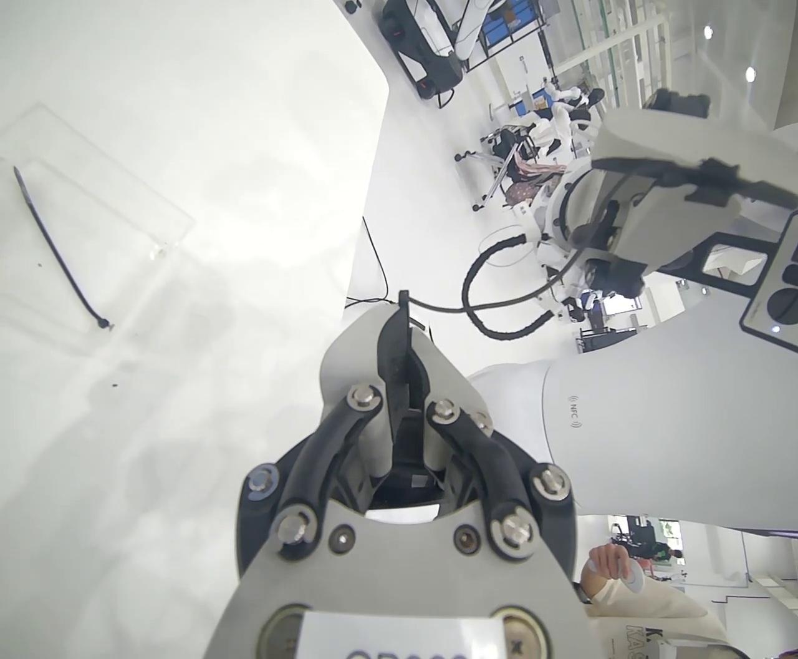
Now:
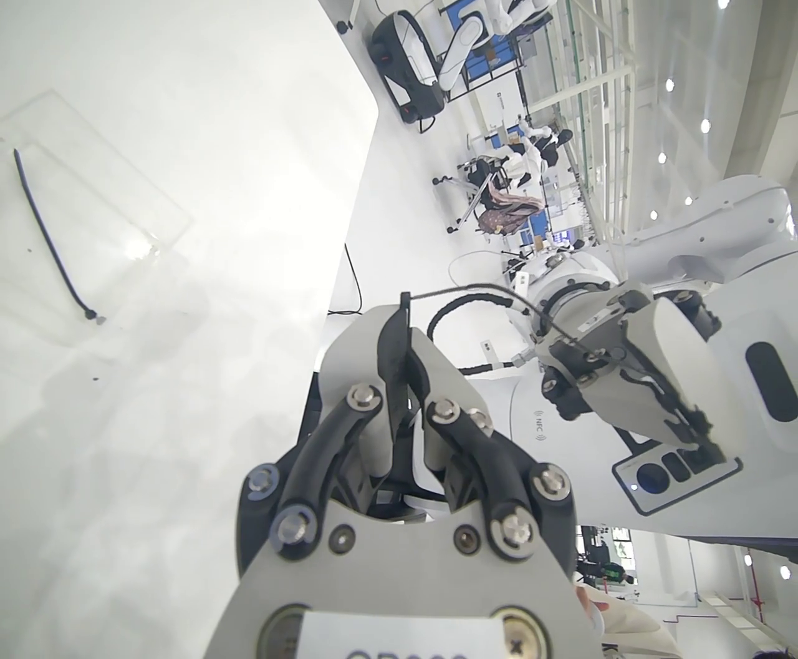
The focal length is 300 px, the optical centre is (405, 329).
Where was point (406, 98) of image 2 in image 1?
[422, 73]
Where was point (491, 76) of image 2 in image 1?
[511, 39]
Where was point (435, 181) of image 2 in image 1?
[457, 157]
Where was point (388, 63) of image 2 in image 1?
[401, 38]
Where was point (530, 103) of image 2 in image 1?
[556, 64]
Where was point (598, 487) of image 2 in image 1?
[639, 476]
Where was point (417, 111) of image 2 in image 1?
[434, 85]
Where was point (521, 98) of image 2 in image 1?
[546, 60]
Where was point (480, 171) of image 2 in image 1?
[505, 142]
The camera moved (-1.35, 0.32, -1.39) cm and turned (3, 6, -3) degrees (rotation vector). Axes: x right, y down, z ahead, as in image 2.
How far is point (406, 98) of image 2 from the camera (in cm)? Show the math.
Match in image 1: (422, 73)
Lens distortion: too large to triangulate
Depth ≈ 234.1 cm
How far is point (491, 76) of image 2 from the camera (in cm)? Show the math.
Match in image 1: (511, 39)
Lens distortion: too large to triangulate
Depth ≈ 392.2 cm
